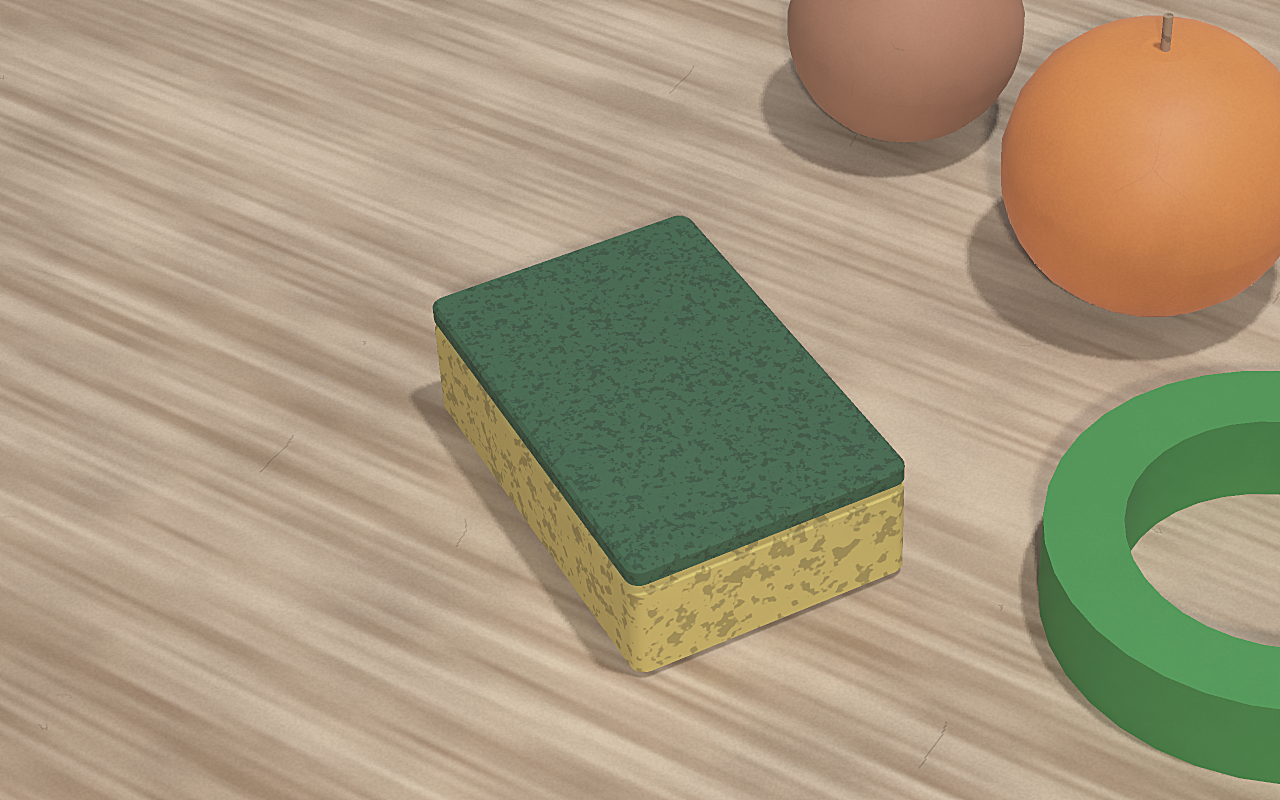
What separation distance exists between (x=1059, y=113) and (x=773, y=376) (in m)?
0.10

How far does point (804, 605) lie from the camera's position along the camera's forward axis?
0.69 m

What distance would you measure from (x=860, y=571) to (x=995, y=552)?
3.6cm

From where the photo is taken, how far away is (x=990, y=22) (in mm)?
791

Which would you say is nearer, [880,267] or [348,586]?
[348,586]

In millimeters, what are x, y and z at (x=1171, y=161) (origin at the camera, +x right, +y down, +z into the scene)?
(132, -59, 718)

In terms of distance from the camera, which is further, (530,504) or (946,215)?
(946,215)

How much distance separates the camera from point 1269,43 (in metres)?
0.86

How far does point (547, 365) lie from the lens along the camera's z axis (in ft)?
2.33

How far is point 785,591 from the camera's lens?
683 millimetres

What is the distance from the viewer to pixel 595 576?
2.228ft

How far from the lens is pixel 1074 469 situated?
2.264 ft

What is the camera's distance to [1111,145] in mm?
722

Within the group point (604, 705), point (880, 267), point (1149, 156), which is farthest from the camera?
point (880, 267)

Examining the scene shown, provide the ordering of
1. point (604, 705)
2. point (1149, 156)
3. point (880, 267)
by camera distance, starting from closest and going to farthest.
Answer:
point (604, 705) → point (1149, 156) → point (880, 267)

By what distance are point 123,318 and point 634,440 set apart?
0.17 m

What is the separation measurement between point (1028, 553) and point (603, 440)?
4.25 inches

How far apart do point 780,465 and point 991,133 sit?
192mm

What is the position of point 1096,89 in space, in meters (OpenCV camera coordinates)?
(0.115, -0.078, 0.728)

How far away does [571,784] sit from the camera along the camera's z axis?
2.146 ft

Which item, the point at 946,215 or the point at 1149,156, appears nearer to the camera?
the point at 1149,156

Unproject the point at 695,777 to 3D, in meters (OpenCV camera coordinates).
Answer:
(0.013, 0.085, 0.654)

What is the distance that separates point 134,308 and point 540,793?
0.21 metres
